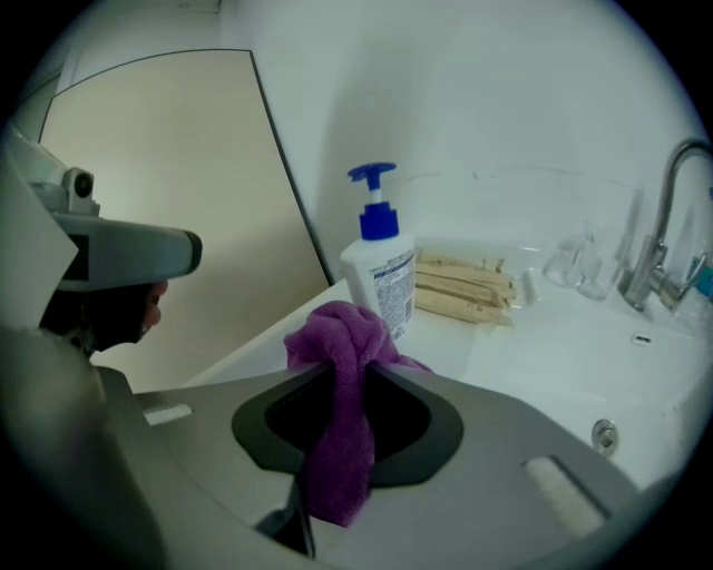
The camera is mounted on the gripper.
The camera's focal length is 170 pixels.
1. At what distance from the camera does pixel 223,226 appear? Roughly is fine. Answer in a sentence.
It's 16 inches away.
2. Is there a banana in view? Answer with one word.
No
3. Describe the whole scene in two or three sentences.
A grey gripper with black jaws holds a purple cloth beside a white sink. Behind the cloth is a white pump bottle with a blue top, next to some flat tan packets. A curved metal faucet stands on the right, and a beige panel with a dark edge is on the left.
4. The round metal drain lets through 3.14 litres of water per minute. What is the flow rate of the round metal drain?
The drain's flow rate is 3.14 litres per minute.
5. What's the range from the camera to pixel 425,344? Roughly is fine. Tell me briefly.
Maybe 7 inches.
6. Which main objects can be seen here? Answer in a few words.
Purple cloth, pump bottle, tan packets, faucet, sink
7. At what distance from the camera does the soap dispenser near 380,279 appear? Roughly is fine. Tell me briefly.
Roughly 5 inches from the viewpoint.
